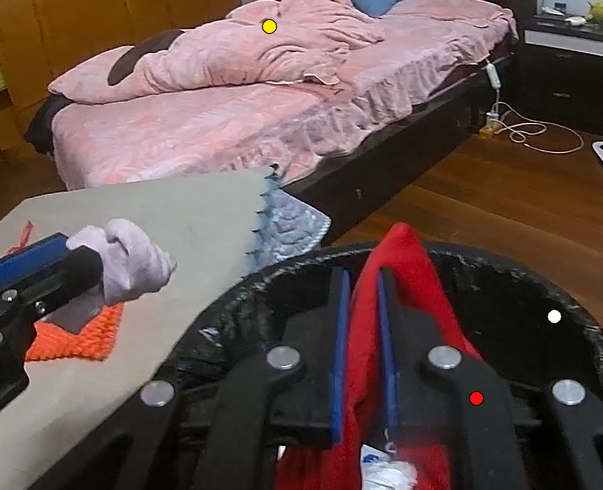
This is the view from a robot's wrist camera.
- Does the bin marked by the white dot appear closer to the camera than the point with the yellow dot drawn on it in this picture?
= yep
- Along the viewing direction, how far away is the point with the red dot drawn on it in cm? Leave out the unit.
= 6.9
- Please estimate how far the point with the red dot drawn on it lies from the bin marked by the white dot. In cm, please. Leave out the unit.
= 26.8
